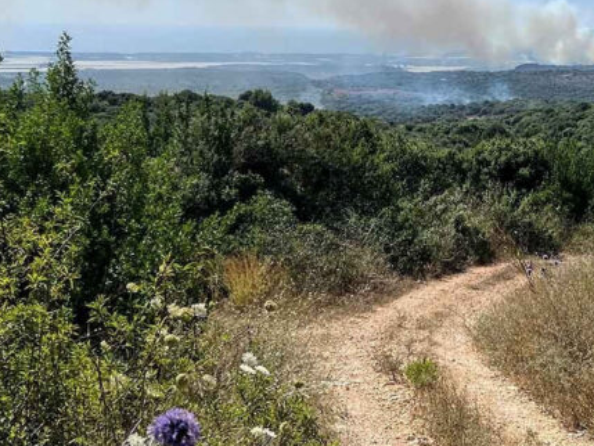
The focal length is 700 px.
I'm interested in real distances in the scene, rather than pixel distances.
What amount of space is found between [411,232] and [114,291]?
7631 millimetres

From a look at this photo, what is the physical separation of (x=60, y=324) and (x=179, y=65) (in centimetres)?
5661

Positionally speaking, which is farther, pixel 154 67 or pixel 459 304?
pixel 154 67

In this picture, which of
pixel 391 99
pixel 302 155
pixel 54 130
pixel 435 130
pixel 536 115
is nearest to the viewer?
pixel 54 130

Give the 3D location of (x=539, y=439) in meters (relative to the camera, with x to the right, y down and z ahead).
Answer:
(1.78, 1.60, 5.01)

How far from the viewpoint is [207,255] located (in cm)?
812

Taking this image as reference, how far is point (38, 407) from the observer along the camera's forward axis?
8.93 ft

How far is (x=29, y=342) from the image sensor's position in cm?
270

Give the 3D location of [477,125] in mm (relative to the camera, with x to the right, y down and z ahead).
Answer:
(10239, -5561, 38775)

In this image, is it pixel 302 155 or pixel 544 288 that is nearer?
pixel 544 288

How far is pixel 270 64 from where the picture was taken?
77674mm

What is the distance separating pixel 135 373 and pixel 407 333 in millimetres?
5496

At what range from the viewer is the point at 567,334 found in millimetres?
6301

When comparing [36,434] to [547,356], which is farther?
[547,356]

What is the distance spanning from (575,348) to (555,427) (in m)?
1.00

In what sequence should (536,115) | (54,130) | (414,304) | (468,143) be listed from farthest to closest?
(536,115), (468,143), (414,304), (54,130)

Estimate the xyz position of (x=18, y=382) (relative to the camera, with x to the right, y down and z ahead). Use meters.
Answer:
(-1.01, 0.58, 2.69)

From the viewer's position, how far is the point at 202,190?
36.0 feet

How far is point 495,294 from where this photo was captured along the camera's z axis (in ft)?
33.1

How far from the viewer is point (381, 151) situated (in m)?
14.8

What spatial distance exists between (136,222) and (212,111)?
7.62m

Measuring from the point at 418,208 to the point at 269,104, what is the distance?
16.0m

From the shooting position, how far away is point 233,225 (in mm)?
10411
